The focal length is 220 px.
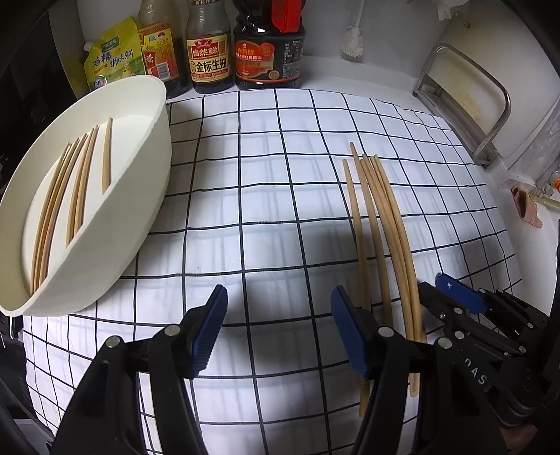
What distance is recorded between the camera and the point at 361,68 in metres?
0.297

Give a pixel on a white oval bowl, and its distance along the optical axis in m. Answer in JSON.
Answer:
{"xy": [116, 224], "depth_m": 0.102}

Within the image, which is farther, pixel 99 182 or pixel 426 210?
pixel 426 210

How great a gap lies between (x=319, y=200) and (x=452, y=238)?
0.161 metres

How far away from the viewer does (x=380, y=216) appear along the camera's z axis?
18.4 centimetres

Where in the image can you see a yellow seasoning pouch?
[112, 56]

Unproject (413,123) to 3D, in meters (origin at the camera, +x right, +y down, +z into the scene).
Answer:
(0.206, -0.173, 0.249)

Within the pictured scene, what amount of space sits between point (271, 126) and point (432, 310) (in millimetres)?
243

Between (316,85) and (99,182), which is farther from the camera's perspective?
(316,85)

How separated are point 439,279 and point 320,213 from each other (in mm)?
131

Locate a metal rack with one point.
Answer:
(465,102)

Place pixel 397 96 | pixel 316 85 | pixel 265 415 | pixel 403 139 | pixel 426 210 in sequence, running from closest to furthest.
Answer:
pixel 265 415 → pixel 426 210 → pixel 403 139 → pixel 316 85 → pixel 397 96

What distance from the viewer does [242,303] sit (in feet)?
0.480

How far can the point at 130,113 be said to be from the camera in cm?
20.0

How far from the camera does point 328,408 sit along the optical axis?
0.115m

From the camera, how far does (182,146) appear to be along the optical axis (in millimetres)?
208

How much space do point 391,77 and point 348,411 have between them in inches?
20.92

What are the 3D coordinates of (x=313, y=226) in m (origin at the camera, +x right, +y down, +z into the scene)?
(0.028, -0.007, 0.176)

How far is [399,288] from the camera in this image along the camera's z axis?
15.6cm

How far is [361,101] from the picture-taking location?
0.243 meters
